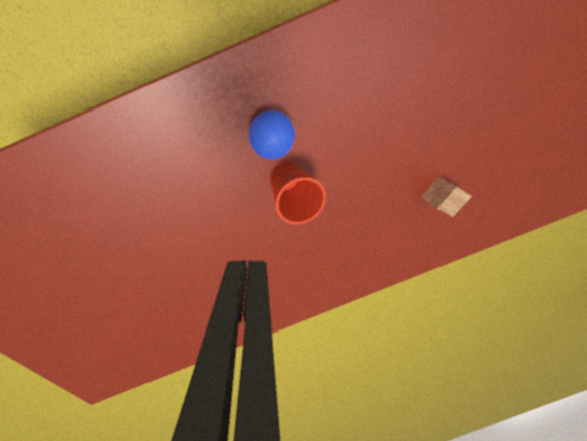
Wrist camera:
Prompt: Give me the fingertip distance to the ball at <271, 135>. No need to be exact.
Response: 265 mm

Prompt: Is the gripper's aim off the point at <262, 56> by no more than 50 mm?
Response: yes

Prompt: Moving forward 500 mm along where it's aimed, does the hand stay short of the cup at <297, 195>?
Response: no

